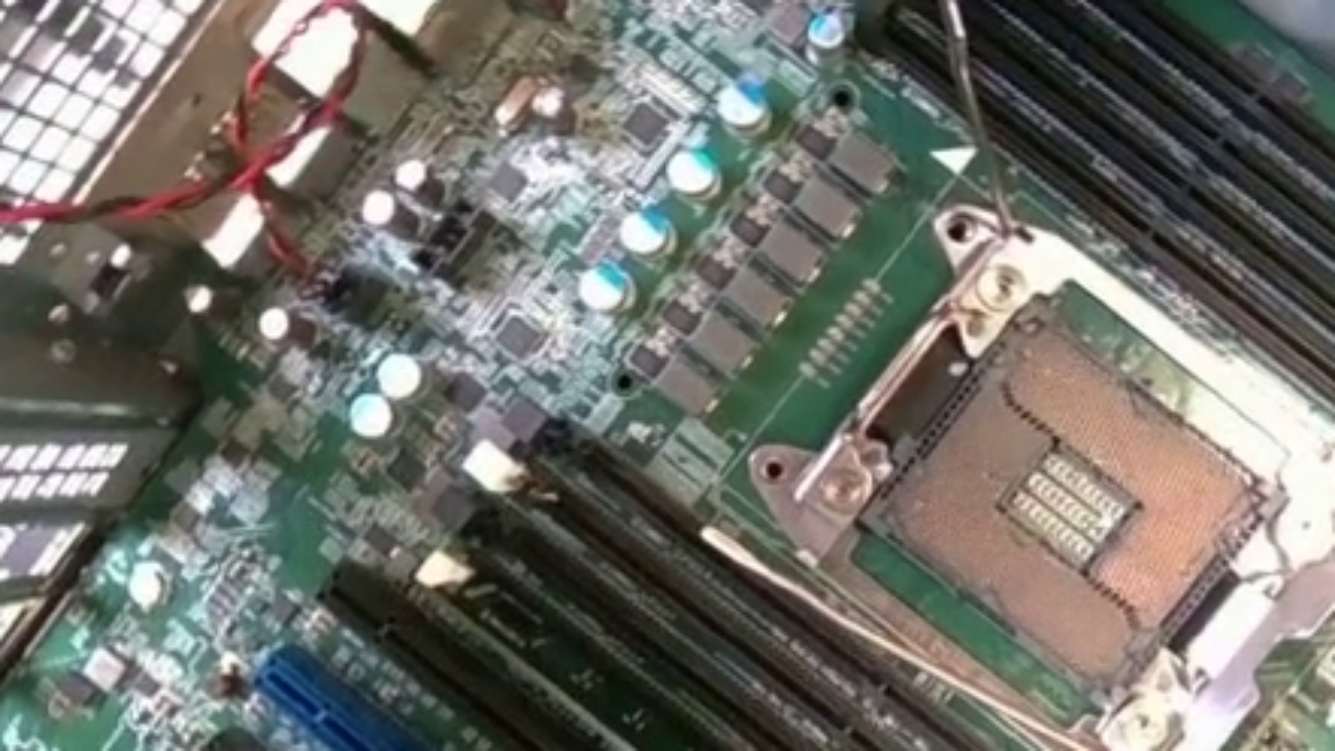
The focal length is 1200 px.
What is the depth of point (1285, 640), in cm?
21.8
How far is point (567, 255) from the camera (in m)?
0.225
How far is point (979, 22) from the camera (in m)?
0.215
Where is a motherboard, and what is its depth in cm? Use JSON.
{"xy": [709, 337], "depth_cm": 21.7}
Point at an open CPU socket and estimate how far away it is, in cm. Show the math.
Position in the image: (1061, 495)
Endpoints: (927, 656), (1172, 321)
Size in pixels = sqrt((1172 - 927)^2 + (656 - 321)^2) = 415 px
True size: about 7.6 cm
Depth = focal length * true size / size in pixels = 1200 * 7.6 / 415 = 22.0 cm
